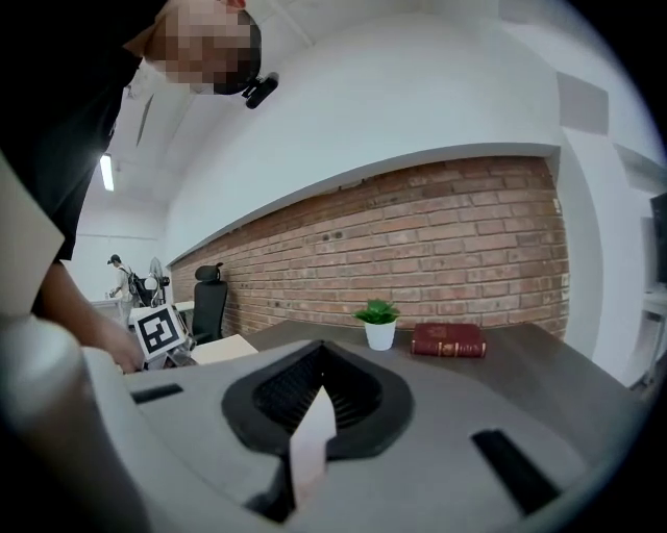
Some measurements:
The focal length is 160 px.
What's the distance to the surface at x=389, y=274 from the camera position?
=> Depth: 63.3 centimeters.
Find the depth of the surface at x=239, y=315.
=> Approximately 120.4 centimeters.
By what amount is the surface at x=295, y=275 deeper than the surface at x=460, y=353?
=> The surface at x=295, y=275 is farther by 55.7 centimeters.
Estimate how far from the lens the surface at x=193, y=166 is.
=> Around 173.3 centimeters.
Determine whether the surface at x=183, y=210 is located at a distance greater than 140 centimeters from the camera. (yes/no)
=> Yes
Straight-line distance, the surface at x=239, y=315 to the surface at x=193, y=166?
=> I get 241.6 centimeters.
